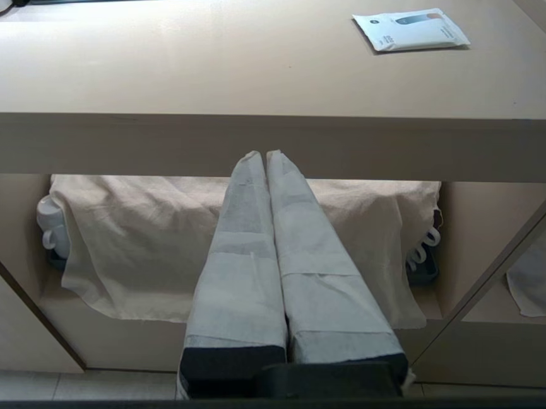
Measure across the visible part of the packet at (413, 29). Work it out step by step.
Actual size ≈ 12.0 cm
Opposite edges: (365, 34), (457, 26)
Size in the image = √((457 - 365)² + (34 - 26)²) = 92 px
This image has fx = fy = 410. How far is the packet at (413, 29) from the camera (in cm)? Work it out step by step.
Distance = focal length · actual size / size in the image = 410 · 12.0 / 92 = 53.5 cm
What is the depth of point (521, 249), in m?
0.598
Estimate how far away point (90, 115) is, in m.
0.433
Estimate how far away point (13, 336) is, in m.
0.917
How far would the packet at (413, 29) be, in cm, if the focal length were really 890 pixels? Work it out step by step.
Distance = focal length · actual size / size in the image = 890 · 12.0 / 92 = 116.1 cm
